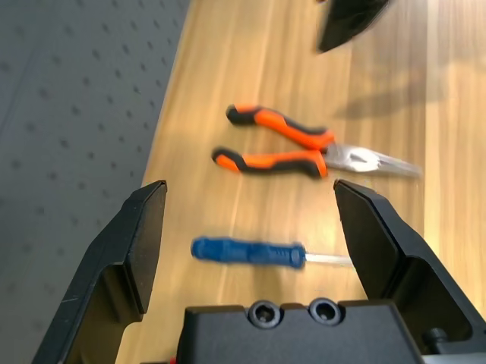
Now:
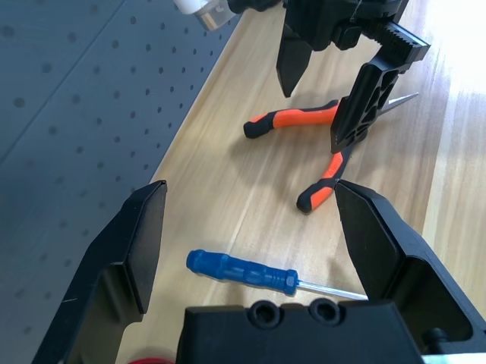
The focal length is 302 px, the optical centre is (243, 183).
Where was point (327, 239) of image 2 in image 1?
[326, 201]
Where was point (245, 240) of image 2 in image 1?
[245, 219]
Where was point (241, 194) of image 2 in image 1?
[232, 177]
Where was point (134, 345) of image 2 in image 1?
[163, 347]
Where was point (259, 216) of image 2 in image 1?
[253, 195]
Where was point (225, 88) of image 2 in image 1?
[193, 74]
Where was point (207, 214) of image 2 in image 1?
[203, 205]
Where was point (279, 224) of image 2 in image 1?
[275, 198]
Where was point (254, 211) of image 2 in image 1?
[248, 191]
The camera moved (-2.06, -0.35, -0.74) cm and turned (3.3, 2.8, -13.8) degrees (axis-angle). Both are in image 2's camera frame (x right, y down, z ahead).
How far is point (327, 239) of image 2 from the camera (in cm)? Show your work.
Same point in image 1: (326, 201)
Lens distortion: small
With the camera's turn undone = (326, 201) rotated by (-3.3, -2.8, 13.8) degrees = (302, 236)
Parallax in x = 302 − 327 = -25 px
Pixels from centre = 302 − 243 = 59 px
Depth = (focal length × move right − pixels from centre × move ahead) ÷ parallax = (302 × (-2.06) − 59 × (-0.74)) ÷ (-25) = (-622.12 − (-43.66)) ÷ (-25) = -578.46 ÷ (-25) = 23.1 cm
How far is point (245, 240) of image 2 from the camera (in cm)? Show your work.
Same point in image 1: (245, 219)
Lens distortion: small
With the camera's turn undone = (245, 219) rotated by (-3.3, -2.8, 13.8) degrees = (219, 234)
Parallax in x = 219 − 245 = -26 px
Pixels from centre = 219 − 243 = -24 px
Depth = (focal length × move right − pixels from centre × move ahead) ÷ parallax = (302 × (-2.06) − (-24) × (-0.74)) ÷ (-26) = (-622.12 − 17.76) ÷ (-26) = -639.88 ÷ (-26) = 24.6 cm
